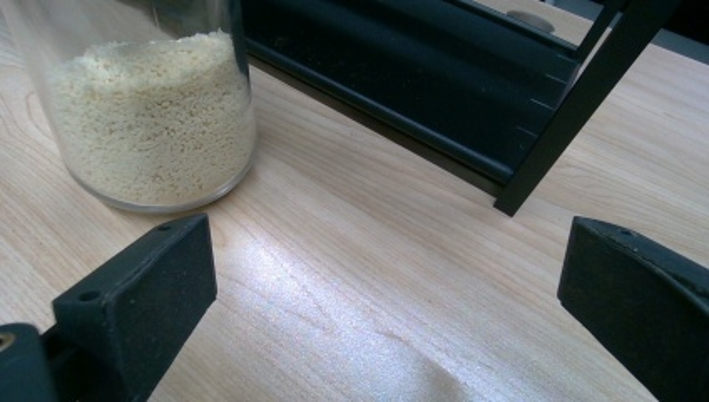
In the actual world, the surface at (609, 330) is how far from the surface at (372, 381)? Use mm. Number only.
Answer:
65
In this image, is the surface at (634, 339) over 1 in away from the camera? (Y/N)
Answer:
Y
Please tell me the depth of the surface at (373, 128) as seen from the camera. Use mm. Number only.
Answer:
183
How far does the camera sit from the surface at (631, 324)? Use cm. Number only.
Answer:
6.6
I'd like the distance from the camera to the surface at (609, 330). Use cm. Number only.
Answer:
7.1
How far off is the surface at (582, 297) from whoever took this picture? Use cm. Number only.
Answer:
7.8
